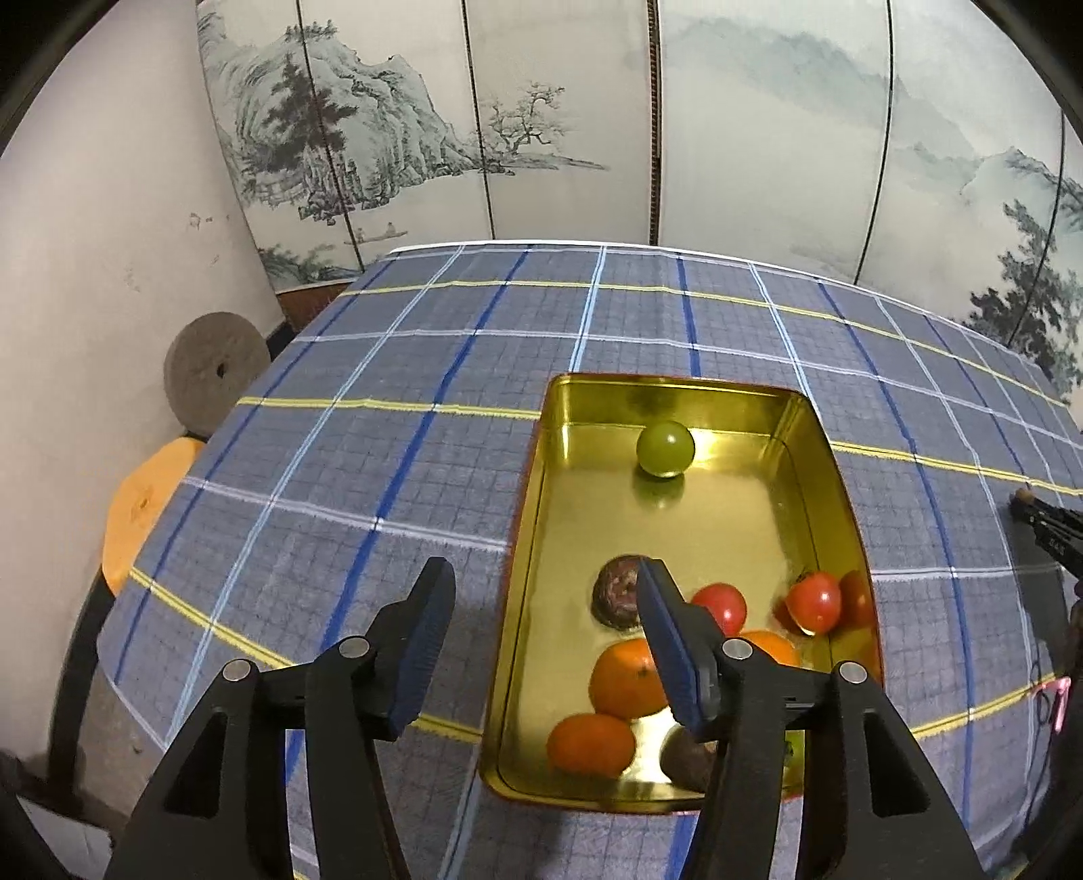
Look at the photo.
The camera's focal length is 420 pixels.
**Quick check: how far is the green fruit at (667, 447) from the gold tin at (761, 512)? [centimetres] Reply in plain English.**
The gold tin at (761, 512) lies at a distance from the green fruit at (667, 447) of about 7.7 cm.

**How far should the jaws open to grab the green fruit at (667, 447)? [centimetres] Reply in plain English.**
To fit around the green fruit at (667, 447), the fingers should spread 3.6 cm.

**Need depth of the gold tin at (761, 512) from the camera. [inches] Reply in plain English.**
From where the picture was taken, the gold tin at (761, 512) is about 9.4 in away.

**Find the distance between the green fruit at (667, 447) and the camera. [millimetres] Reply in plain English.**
The camera sees the green fruit at (667, 447) at a depth of 239 mm.

